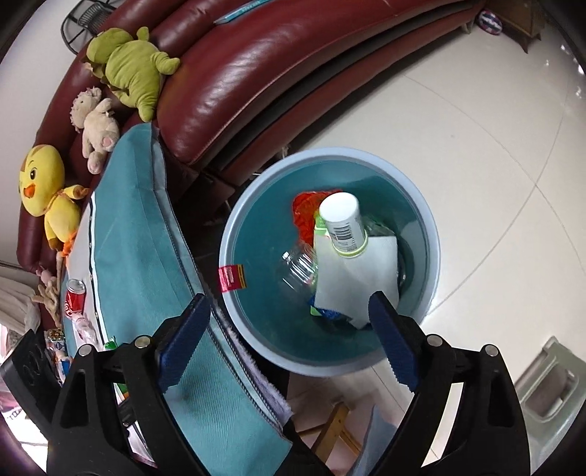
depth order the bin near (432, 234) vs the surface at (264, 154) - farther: surface at (264, 154)
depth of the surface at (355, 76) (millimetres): 525
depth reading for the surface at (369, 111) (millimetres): 681
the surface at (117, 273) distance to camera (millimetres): 268
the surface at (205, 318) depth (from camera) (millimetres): 102
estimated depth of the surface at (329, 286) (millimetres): 287
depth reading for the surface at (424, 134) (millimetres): 583
